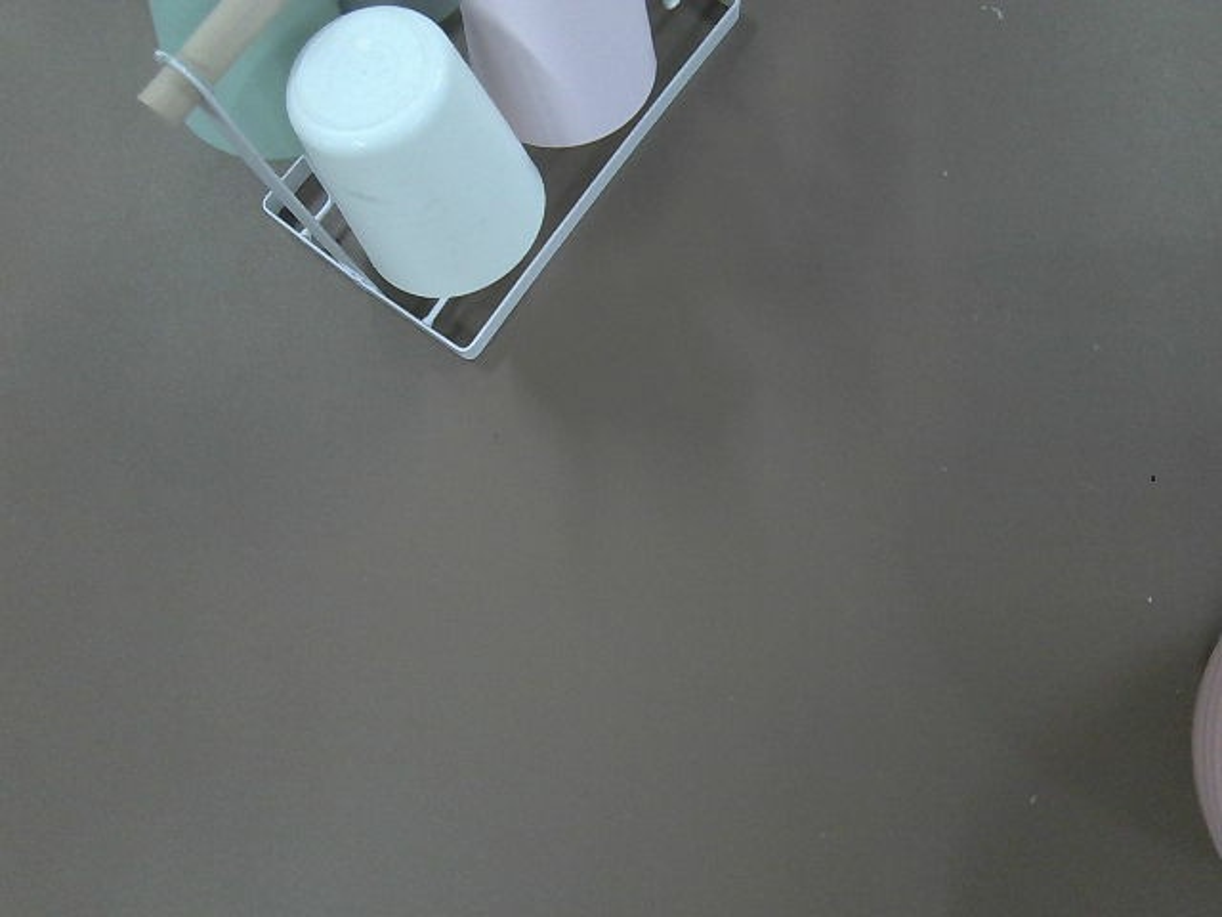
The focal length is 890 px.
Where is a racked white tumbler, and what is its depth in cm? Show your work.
Location: (434, 186)
Edge pixels: (335, 201), (491, 102)
Apparent span = √((491 − 335)² + (201 − 102)²) = 185 px
Physical span ≈ 6.3 cm
Depth = focal length × physical span ÷ apparent span = 890 × 6.3 ÷ 185 = 30.3 cm
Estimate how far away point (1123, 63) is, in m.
0.43
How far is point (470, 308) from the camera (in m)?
0.43
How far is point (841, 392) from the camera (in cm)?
41.4
